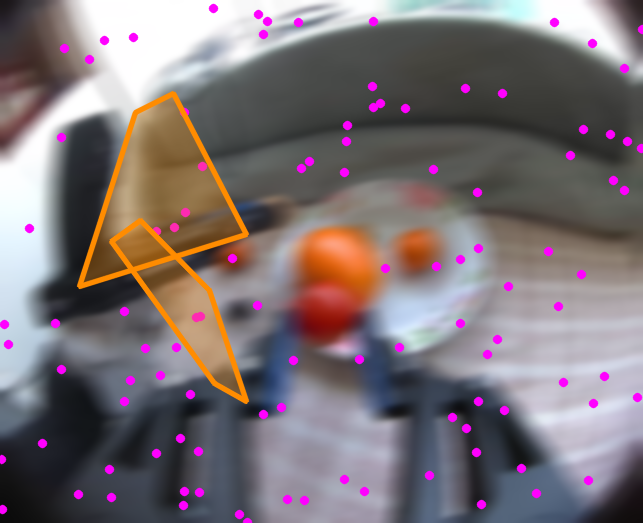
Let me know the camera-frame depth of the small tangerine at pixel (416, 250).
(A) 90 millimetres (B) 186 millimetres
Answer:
B
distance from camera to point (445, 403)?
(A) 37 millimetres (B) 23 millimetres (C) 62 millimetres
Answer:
C
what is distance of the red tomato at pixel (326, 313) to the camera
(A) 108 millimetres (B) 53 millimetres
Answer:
A
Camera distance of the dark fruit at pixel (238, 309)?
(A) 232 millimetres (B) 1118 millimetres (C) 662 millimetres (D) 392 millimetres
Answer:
A
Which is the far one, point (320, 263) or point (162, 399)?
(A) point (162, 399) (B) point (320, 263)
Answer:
B
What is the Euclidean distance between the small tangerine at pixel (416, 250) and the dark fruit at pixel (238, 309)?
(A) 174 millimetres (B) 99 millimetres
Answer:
A
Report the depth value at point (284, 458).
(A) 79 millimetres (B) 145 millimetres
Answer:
B
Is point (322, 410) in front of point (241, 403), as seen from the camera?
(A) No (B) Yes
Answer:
A
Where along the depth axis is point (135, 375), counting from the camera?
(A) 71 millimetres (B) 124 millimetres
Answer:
B
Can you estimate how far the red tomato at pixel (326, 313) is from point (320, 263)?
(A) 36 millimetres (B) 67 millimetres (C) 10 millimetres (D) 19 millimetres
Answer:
B
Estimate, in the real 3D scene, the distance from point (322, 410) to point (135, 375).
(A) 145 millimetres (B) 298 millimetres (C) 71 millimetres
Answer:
A
